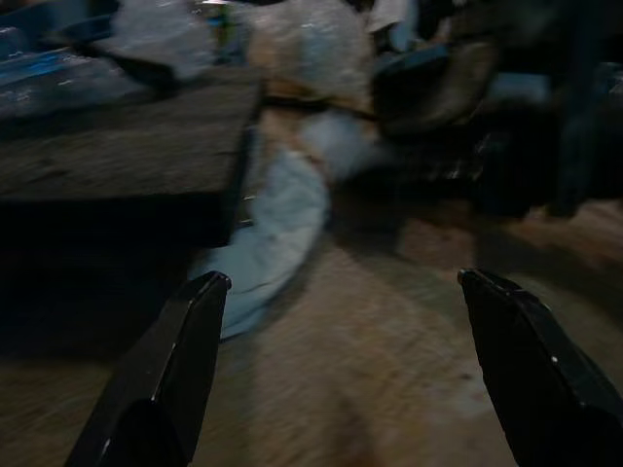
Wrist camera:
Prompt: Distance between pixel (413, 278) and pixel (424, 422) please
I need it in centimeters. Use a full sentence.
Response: The distance separating pixel (413, 278) and pixel (424, 422) is roughly 7.0 centimeters.

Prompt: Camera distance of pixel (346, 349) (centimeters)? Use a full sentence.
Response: The distance from the camera to pixel (346, 349) is 15.4 centimeters.

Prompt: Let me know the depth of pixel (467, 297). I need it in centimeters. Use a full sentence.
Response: From where the picture was taken, pixel (467, 297) is about 10.4 centimeters away.

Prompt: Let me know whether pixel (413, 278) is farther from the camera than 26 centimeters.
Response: No

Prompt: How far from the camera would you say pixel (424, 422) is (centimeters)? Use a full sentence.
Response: The camera sees pixel (424, 422) at a depth of 13.2 centimeters.

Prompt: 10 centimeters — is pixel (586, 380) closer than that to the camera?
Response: Yes

